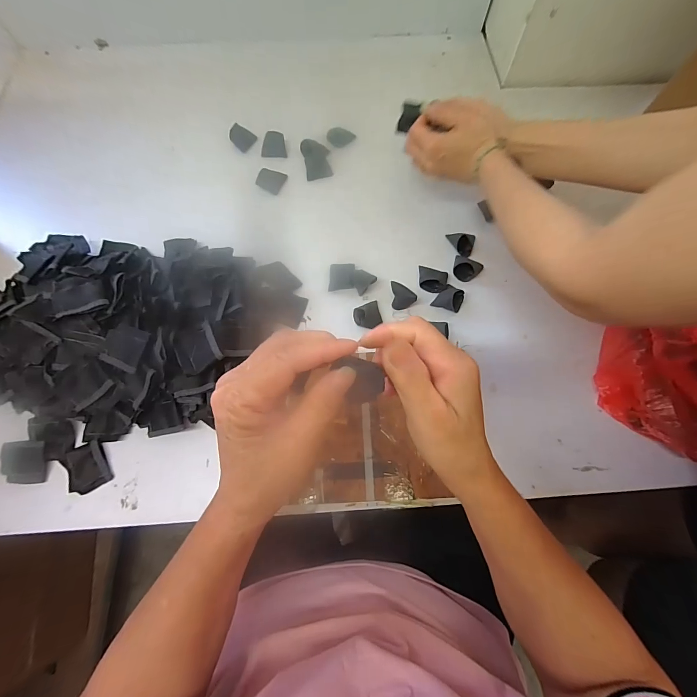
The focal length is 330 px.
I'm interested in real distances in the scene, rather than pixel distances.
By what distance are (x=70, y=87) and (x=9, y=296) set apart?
0.500 metres

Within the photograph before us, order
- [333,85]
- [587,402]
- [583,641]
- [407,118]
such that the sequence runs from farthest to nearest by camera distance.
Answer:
[333,85]
[407,118]
[587,402]
[583,641]

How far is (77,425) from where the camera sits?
1.334ft

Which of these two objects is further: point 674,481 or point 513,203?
point 674,481

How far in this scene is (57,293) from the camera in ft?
1.271

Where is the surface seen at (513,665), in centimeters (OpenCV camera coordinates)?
(15.7, 30.2, 31.6)

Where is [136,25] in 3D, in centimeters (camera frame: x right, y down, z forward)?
(-42.5, -64.9, 66.7)

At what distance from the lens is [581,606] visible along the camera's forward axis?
9.08 inches

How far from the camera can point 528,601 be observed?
0.237 m

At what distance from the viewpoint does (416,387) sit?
0.194 meters

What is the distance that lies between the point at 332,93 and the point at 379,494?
64.9 cm

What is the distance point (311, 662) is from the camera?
24.4 centimetres

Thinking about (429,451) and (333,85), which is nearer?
(429,451)

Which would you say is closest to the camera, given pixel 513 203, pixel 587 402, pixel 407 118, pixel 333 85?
pixel 513 203

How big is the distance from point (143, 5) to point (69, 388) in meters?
0.781

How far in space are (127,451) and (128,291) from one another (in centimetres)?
19.3

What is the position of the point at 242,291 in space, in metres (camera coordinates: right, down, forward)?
(-0.137, -0.074, 0.429)

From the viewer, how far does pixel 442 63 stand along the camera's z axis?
0.643 meters

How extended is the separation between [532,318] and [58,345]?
1.942 ft

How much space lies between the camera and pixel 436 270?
1.567 feet

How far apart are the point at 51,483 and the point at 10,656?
620 millimetres

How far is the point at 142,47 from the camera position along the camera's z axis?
0.685 meters

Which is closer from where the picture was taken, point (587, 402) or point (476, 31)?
point (587, 402)
